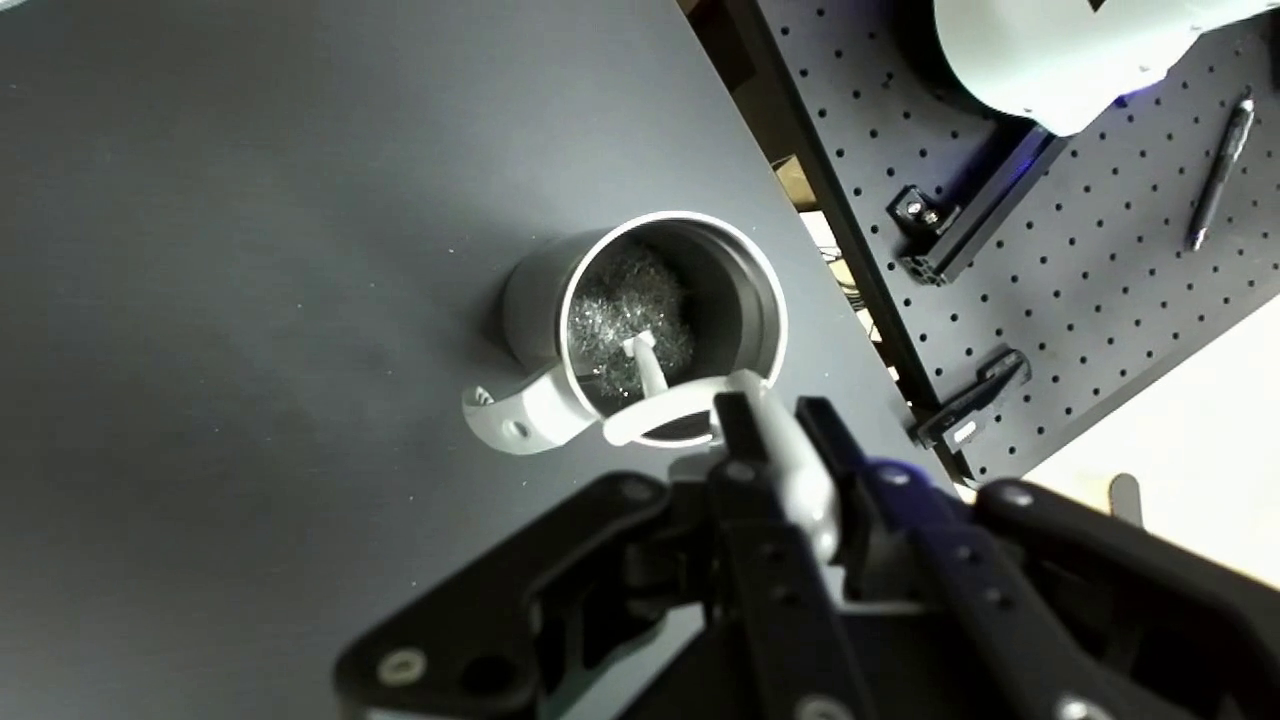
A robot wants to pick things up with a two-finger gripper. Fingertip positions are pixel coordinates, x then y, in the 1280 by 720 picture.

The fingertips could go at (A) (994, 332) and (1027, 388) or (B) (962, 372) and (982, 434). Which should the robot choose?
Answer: B

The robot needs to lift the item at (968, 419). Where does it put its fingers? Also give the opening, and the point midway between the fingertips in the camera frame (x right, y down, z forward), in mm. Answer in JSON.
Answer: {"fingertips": [[958, 369], [994, 426]], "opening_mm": 57, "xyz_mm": [254, 26, 560]}

